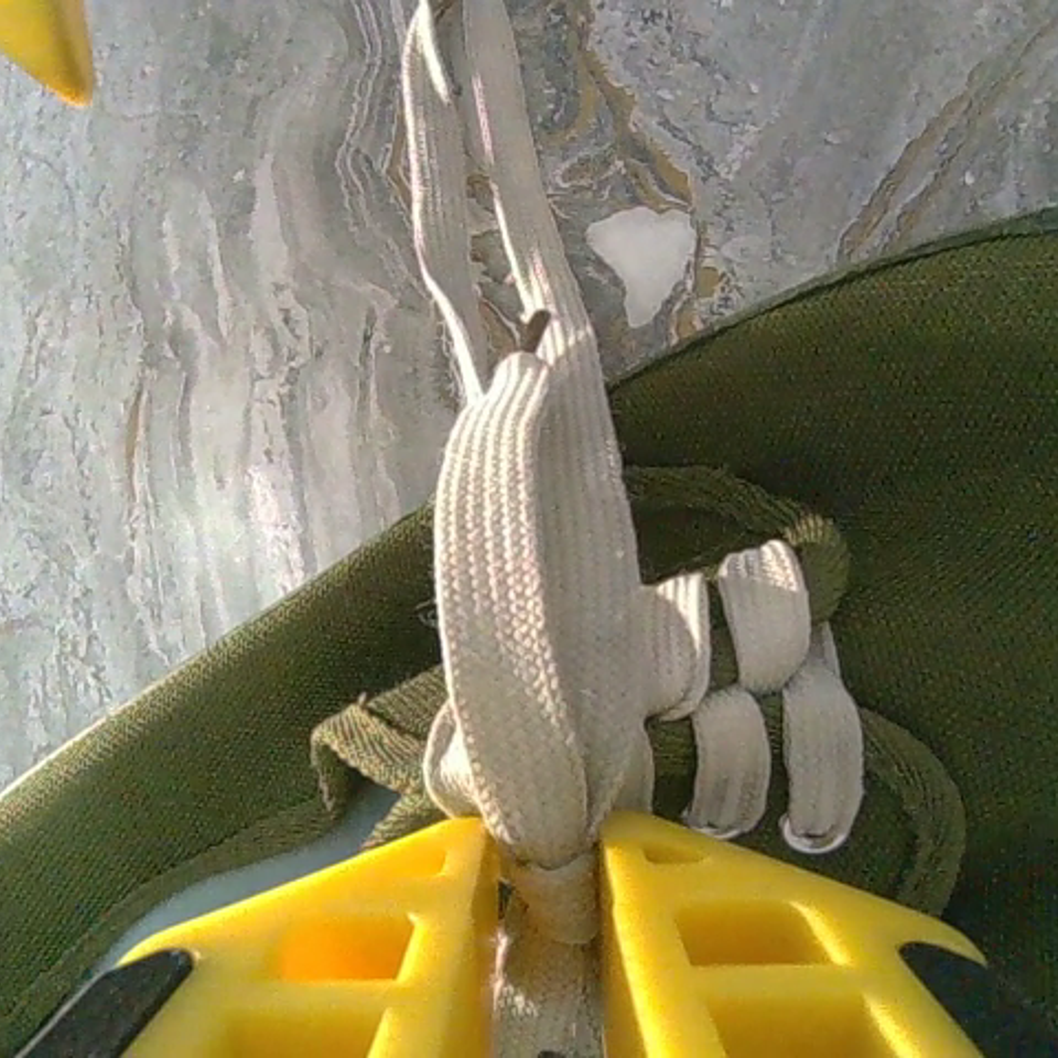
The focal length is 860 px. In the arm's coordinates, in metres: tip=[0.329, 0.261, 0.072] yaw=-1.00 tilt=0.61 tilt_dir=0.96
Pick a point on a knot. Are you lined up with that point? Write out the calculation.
Knot: pixel (560, 893)
Going straight down, the gripper lands at: (546, 855)
Error right in the image ≈ 0.004 m
Error up in the image ≈ -0.001 m
Image right, in the arm's axes = (cos(yaw), sin(yaw)) = (cos(-1.00), sin(-1.00)) = (0.540, -0.841)
Image up, in the arm's axes = (-sin(yaw), cos(yaw)) = (0.841, 0.540)
Move = error right * image right + error up * image up = 0.004 * (0.540, -0.841) + (-0.001) * (0.841, 0.540) = (0.001, -0.004) m
Goal = tip + move = (0.329, 0.261) + (0.001, -0.004) = (0.330, 0.257) m
Distance to move = sqrt(0.001^2 + (-0.004)^2) = 0.004 m
Lined up (within 0.02 m)? 0.004 < 0.02, so yes
